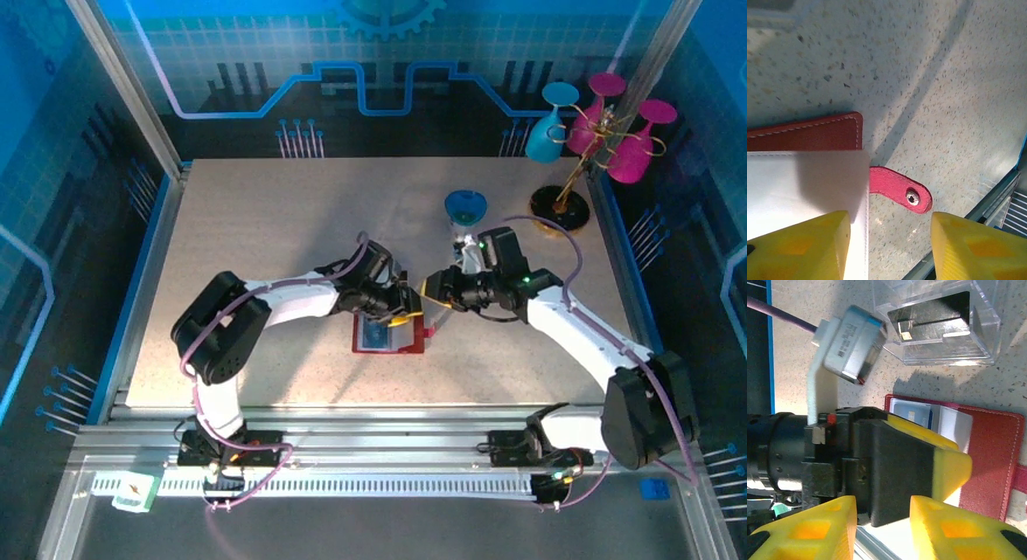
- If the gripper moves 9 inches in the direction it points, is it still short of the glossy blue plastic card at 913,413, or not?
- No
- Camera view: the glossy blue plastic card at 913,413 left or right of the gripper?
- Right
